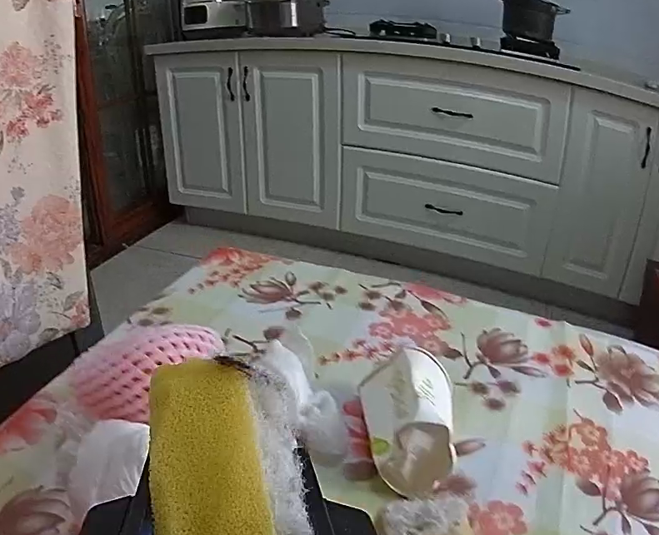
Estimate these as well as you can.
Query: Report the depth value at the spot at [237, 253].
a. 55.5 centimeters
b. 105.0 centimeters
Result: a
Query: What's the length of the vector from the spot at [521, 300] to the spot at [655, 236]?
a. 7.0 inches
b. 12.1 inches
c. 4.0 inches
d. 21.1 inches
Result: d
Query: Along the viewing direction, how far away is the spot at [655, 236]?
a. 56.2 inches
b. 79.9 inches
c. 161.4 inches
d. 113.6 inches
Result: a
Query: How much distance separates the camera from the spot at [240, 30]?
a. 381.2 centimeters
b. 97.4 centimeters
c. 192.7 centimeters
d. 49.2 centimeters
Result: c
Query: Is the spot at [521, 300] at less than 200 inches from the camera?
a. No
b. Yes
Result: b
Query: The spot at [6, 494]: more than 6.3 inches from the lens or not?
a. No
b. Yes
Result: b
